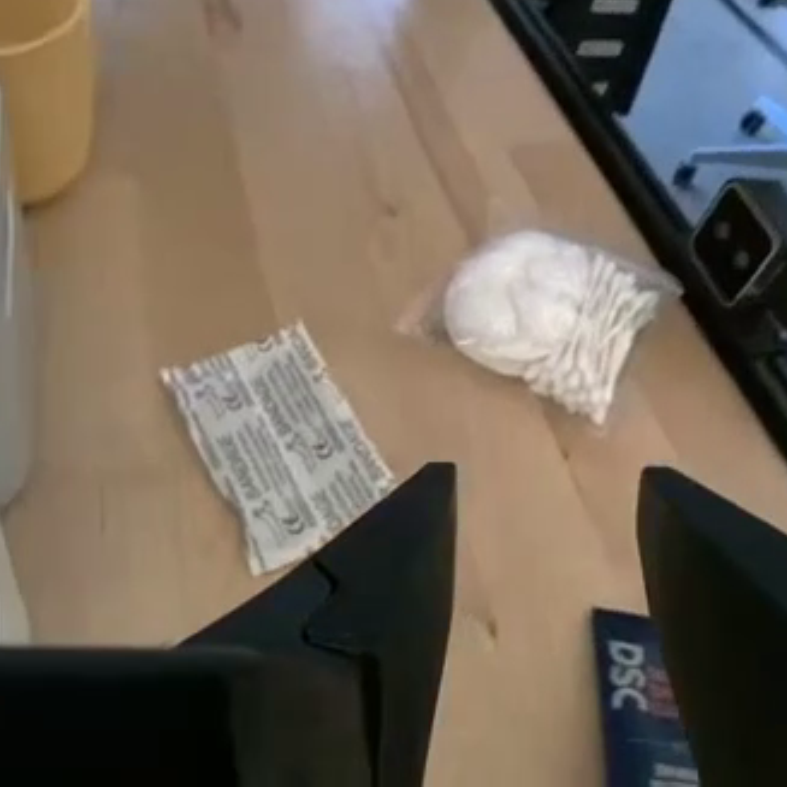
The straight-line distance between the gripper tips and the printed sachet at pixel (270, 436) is 18.8 centimeters.
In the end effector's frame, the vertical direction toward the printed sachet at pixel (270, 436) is down.
